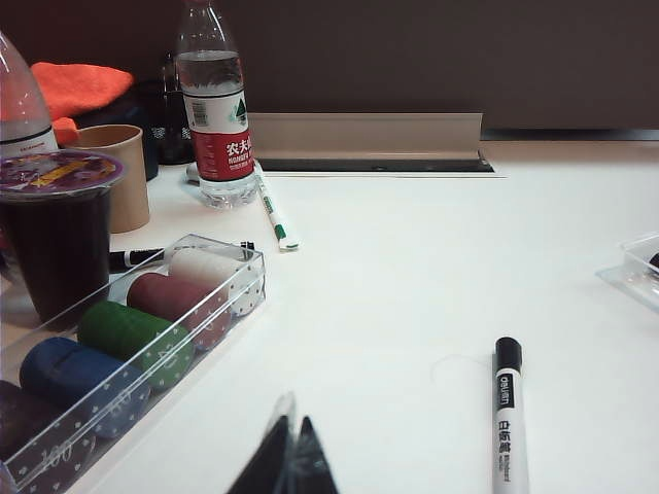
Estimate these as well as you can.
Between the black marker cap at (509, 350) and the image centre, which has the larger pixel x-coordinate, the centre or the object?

the object

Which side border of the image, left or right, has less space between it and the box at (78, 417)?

left

